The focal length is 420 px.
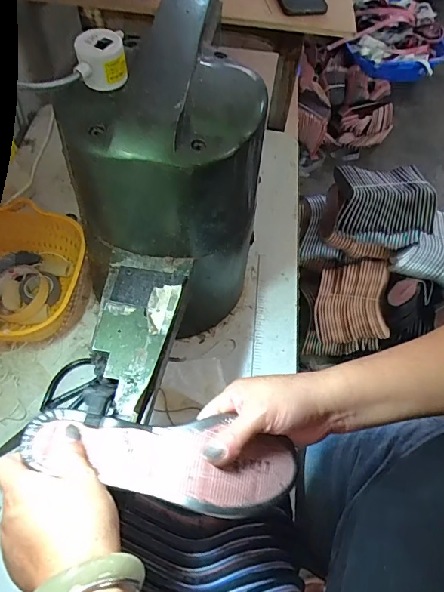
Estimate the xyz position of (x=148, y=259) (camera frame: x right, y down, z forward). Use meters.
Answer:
(-0.080, -0.040, 0.459)

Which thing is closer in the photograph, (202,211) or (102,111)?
(102,111)

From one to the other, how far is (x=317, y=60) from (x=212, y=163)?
204.8cm

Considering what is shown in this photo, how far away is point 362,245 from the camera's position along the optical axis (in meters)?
1.21

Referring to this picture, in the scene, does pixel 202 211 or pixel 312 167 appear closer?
pixel 202 211

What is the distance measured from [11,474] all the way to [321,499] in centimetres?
37.9

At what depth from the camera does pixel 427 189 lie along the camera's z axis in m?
1.10

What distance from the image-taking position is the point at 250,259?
692mm

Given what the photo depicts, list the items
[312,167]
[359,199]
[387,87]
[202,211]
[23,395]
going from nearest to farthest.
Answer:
[202,211]
[23,395]
[359,199]
[312,167]
[387,87]

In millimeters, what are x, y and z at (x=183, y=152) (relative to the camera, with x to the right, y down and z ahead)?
(-33, -123, 363)

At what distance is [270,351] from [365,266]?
757 mm

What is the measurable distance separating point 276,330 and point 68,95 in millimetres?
407

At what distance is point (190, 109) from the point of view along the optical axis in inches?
14.67

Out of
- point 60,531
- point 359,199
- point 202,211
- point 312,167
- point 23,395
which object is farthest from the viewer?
point 312,167

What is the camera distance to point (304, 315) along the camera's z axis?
4.426 ft

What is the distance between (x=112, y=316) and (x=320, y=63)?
82.10 inches

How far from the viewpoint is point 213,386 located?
1.841 feet

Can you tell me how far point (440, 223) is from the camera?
1.22 m

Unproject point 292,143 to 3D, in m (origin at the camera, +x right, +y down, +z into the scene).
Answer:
(0.142, -0.307, 0.850)

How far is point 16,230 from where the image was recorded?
2.103ft

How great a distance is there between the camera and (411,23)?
2077mm

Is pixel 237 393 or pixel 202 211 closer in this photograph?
pixel 237 393

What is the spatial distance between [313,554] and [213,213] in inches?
17.30
